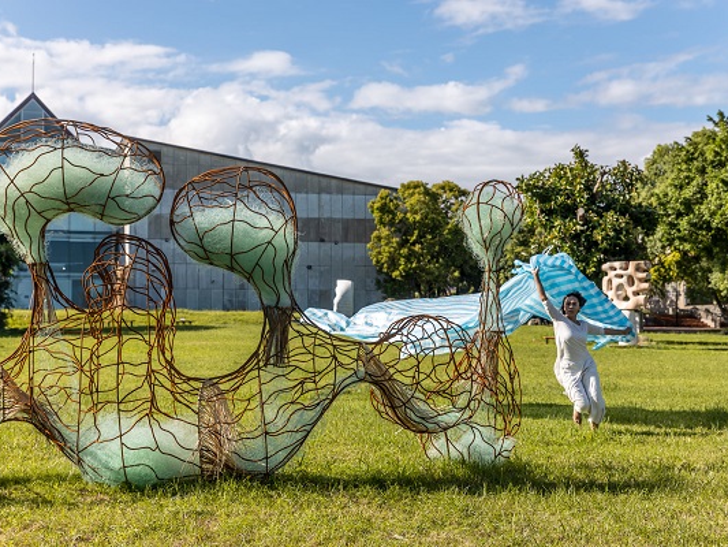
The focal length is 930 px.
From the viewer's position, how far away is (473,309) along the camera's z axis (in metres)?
12.5

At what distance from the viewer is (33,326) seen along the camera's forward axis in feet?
24.1

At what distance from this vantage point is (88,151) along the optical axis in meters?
6.95

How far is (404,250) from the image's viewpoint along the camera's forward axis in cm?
5021

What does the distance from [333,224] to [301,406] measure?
148 feet

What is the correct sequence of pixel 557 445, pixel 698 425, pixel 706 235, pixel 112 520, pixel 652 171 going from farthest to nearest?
pixel 652 171, pixel 706 235, pixel 698 425, pixel 557 445, pixel 112 520

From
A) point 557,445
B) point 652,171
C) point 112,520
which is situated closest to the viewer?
point 112,520

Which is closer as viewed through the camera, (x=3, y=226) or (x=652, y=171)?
(x=3, y=226)

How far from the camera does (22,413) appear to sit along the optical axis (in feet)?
23.7

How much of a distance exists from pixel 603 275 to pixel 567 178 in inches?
155

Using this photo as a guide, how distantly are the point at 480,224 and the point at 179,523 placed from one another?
11.8 ft

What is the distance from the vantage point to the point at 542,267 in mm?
12210

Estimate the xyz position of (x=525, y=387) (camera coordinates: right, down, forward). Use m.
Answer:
(2.77, 1.96, 15.91)

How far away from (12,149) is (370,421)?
582 centimetres

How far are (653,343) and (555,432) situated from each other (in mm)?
21634

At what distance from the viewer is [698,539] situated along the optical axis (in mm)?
6172

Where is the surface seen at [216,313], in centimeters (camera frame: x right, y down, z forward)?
(-727, 198, 4568)

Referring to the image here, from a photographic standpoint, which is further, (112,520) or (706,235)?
(706,235)

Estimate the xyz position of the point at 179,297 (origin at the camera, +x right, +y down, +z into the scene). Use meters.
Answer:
(-10.13, 1.31, 50.98)

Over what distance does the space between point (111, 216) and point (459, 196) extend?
4610cm

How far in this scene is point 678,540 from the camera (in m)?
6.13

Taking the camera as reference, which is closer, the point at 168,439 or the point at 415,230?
the point at 168,439

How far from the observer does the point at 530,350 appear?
84.6ft
